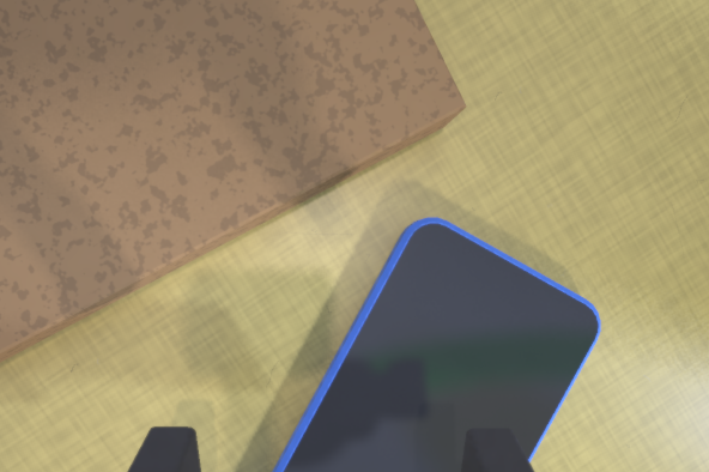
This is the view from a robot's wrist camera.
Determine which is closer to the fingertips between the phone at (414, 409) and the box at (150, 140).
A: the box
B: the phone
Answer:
B
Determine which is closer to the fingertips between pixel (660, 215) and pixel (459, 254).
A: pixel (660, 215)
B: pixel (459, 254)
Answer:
B
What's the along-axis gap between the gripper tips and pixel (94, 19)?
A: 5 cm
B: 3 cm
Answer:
A
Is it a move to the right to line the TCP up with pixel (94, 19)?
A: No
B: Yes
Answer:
A
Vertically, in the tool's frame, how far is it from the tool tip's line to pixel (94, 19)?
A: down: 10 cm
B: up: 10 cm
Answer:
B
